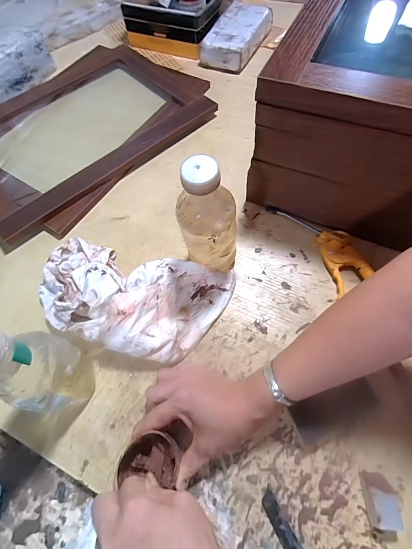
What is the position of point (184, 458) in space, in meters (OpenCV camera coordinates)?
(-0.024, 0.190, 0.358)

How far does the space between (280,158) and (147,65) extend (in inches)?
19.04

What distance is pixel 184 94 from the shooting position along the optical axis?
2.002ft

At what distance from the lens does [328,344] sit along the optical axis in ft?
0.998

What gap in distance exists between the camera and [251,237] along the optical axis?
0.493m

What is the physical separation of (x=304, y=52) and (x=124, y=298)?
0.365m

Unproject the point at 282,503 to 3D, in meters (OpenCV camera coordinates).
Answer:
(0.081, 0.238, 0.366)

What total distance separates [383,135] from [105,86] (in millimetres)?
642

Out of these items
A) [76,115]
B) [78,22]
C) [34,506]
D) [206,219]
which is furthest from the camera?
[78,22]

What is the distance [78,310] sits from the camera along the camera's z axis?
425 mm

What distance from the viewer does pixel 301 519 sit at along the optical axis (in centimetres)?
36.0

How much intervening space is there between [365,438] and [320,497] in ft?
0.266

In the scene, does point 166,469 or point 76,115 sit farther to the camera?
point 76,115

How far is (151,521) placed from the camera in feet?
0.812

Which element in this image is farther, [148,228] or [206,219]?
[148,228]

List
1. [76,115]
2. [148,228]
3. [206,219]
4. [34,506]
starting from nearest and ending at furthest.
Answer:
[206,219]
[34,506]
[148,228]
[76,115]

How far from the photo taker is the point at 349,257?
0.448 m

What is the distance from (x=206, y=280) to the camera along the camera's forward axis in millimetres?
438

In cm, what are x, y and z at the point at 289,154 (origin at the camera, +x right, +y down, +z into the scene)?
(11.0, -16.2, 38.8)

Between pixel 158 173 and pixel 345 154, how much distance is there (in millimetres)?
337

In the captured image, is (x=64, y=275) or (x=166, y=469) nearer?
(x=166, y=469)

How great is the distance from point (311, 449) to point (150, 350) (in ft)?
0.710

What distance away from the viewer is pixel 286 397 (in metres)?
0.328
